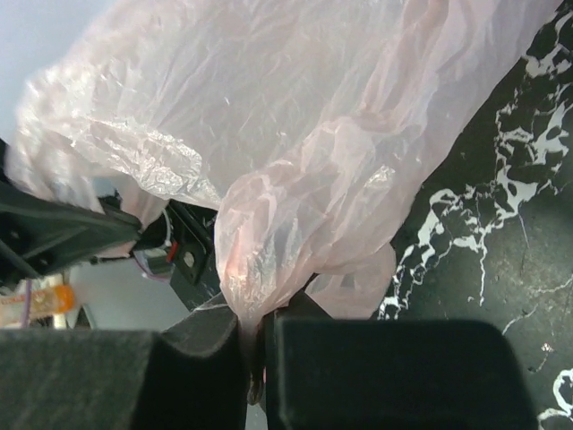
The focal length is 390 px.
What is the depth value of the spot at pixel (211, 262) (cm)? 51.8cm
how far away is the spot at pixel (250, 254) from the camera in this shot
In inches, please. 4.0in
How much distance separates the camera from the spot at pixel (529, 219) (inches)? 10.5in
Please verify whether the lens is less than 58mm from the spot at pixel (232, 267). No
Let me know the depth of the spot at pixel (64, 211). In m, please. 0.257m
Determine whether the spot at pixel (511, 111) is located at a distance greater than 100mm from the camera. Yes
